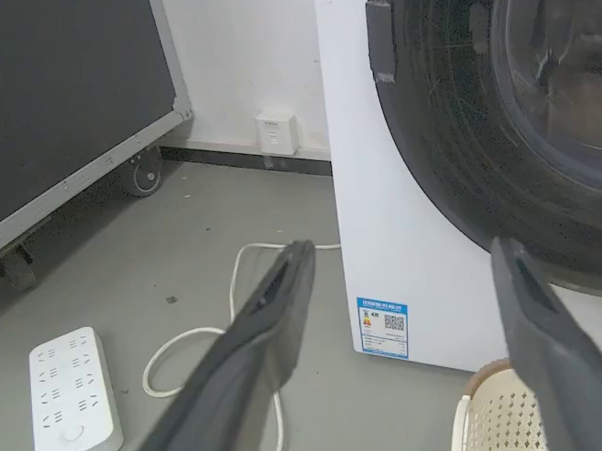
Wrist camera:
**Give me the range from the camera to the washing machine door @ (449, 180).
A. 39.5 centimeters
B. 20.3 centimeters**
A

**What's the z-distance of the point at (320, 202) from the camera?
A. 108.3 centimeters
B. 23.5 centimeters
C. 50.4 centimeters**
A

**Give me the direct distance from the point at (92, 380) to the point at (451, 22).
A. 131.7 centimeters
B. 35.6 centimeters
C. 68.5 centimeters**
C

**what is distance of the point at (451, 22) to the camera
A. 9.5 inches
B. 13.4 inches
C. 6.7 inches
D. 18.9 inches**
B

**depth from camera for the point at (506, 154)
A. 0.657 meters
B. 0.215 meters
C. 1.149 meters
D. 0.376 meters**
D

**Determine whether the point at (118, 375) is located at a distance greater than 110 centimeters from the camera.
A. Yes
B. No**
B

